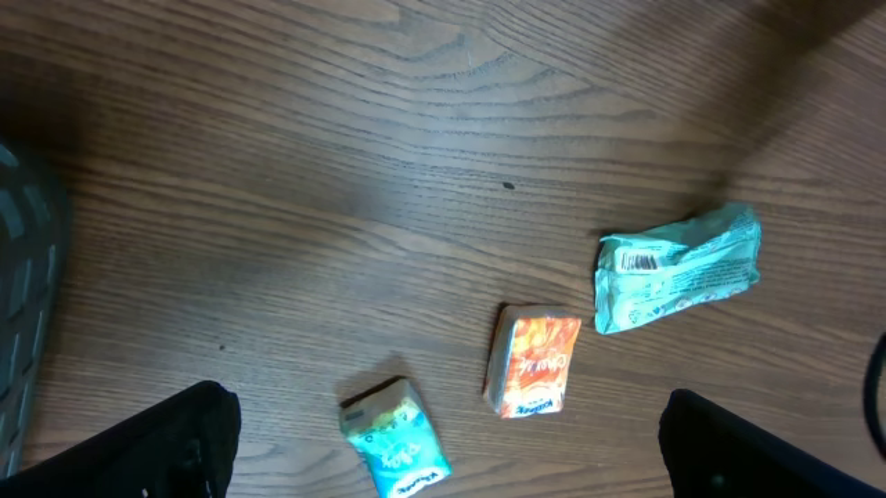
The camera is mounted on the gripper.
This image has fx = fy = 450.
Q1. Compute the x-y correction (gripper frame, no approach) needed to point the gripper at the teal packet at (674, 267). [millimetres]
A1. Right 159 mm and down 75 mm.

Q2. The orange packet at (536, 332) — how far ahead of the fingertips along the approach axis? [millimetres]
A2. 173 mm.

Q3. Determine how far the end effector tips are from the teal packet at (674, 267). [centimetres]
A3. 26.8 cm.

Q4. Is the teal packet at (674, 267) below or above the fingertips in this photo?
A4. Above.

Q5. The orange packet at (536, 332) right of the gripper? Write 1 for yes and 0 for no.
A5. 1

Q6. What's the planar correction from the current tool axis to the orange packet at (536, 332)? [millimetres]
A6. Right 61 mm and down 107 mm.

